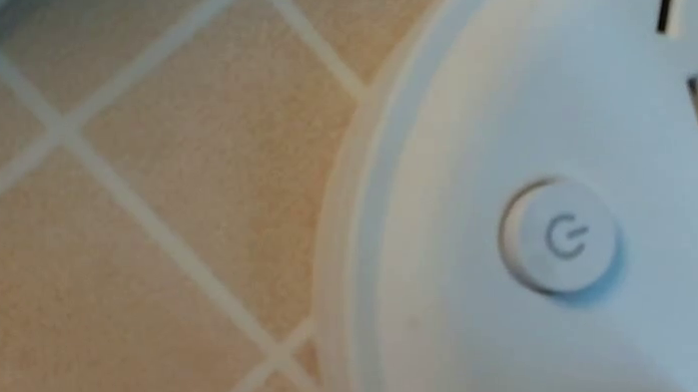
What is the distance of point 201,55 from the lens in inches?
5.58

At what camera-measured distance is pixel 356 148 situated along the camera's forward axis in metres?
0.132

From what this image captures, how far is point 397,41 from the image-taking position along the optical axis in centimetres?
14.9

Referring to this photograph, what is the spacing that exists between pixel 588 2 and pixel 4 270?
9.1cm

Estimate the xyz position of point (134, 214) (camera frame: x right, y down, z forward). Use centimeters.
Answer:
(-3.2, 0.3, 13.8)

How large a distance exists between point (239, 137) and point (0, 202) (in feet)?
0.118

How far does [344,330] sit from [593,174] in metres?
0.040

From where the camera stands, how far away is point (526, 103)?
123 mm

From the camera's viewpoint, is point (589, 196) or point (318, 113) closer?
point (589, 196)

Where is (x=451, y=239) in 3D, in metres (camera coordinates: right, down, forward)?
(0.014, 0.006, 0.119)

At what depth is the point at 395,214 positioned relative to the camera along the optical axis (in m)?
0.120

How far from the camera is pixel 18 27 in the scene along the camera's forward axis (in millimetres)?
136

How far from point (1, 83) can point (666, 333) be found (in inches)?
3.99

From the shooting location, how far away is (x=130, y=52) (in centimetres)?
13.9

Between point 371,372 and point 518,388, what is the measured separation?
2.0 centimetres

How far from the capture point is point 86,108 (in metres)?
0.137

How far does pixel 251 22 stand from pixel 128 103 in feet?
0.075

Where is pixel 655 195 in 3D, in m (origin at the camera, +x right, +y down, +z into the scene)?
(0.043, 0.000, 0.125)

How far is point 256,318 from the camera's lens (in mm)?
141

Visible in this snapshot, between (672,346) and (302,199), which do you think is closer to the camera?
(672,346)
